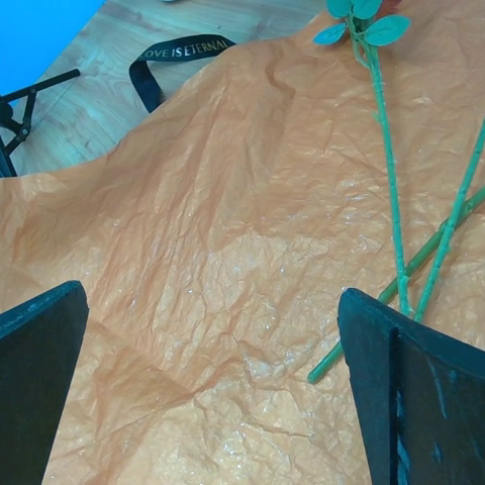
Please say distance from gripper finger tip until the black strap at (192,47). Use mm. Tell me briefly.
roughly 378mm
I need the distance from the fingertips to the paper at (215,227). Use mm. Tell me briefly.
About 193mm from the paper at (215,227).
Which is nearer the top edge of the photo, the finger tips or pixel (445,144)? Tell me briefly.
Pixel (445,144) is nearer the top of the photo than the finger tips.
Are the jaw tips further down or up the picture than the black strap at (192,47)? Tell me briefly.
In the picture, the jaw tips appear further down.
